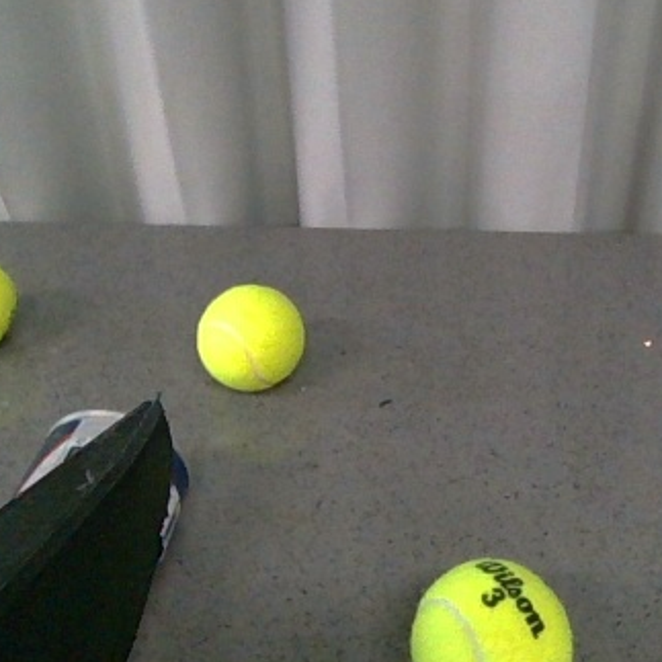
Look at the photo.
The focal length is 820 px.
How far must I push the gripper forward so the fingertips line up with the ball at pixel (490, 636) in cm? Just the number.
=> 11.8
Up or down relative to the camera picture to get the arm pointing at the ball at pixel (490, 636)?
=> down
